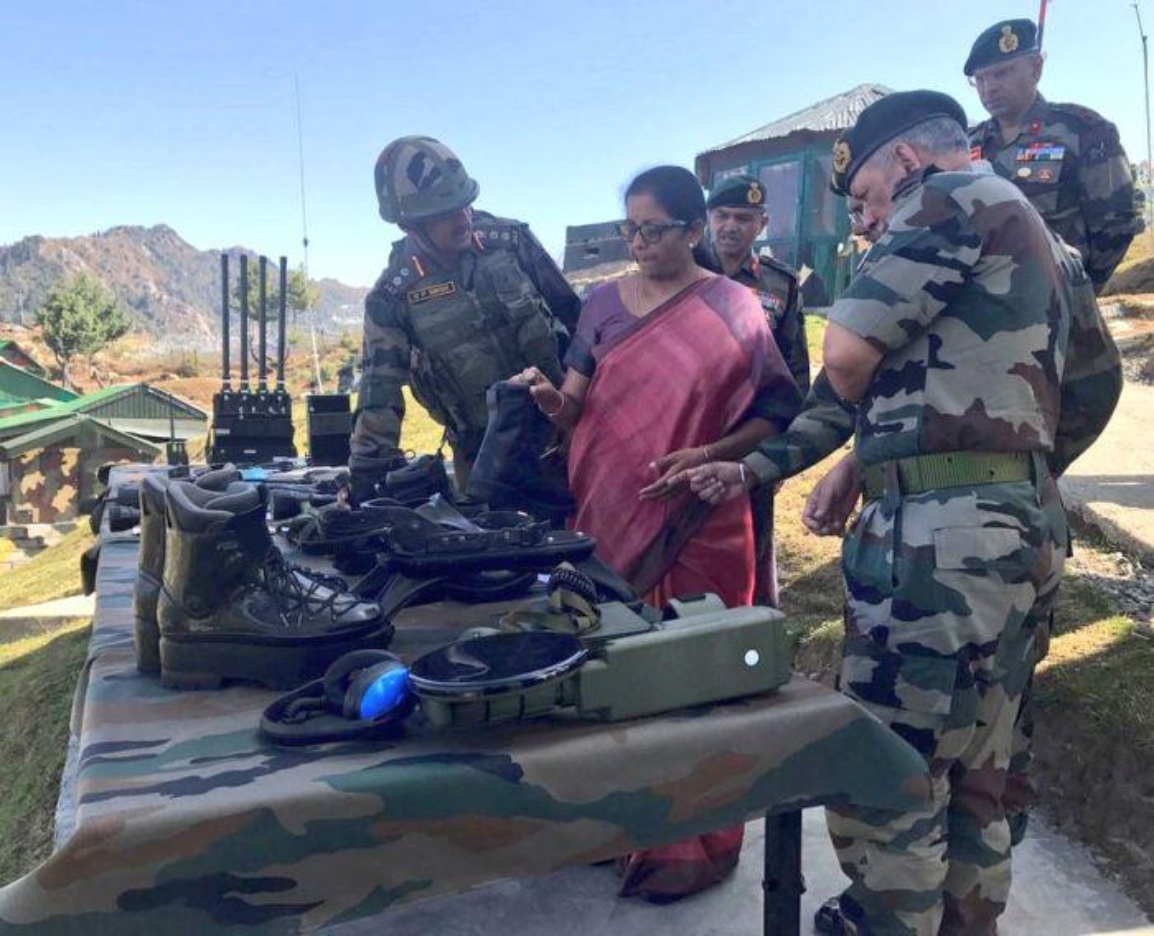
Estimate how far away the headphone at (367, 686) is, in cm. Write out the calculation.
Edge pixels: (323, 686), (410, 686)
Real size across the view ~ 12.1 cm
Size in the image = 410 - 323 = 87 px
Focal length ~ 940 px
Distance = focal length * real size / size in the image = 940 * 12.1 / 87 = 130.7 cm
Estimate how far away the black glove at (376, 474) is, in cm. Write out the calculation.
Edge pixels: (347, 488), (406, 459)
Real size across the view ~ 20.3 cm
Size in the image = sqrt((406 - 347)**2 + (488 - 459)**2) = 66 px
Distance = focal length * real size / size in the image = 940 * 20.3 / 66 = 289.1 cm
